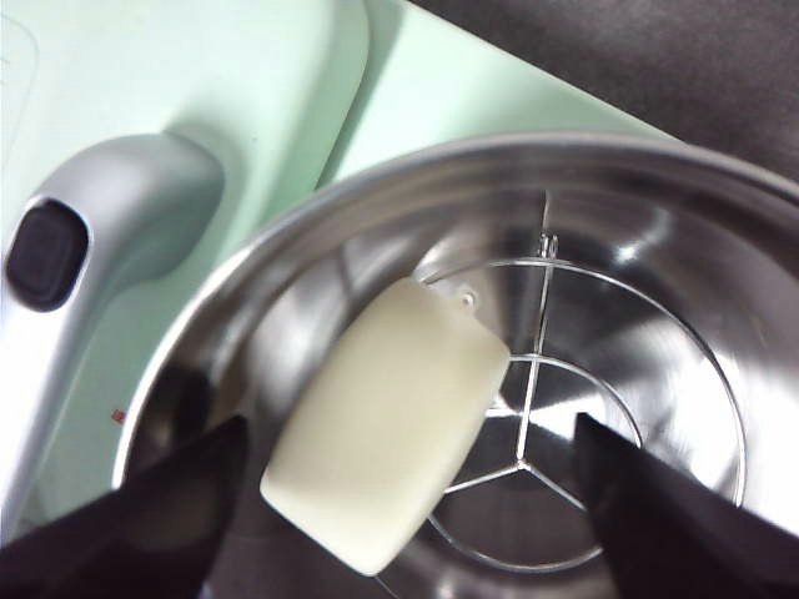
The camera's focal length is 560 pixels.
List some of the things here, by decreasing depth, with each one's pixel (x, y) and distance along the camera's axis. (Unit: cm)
1. stainless steel bowl: [649, 290]; 14.4 cm
2. mint green plastic appliance: [291, 99]; 12.4 cm
3. silver curved handle: [119, 214]; 11.1 cm
4. cream rectangular block: [396, 407]; 10.7 cm

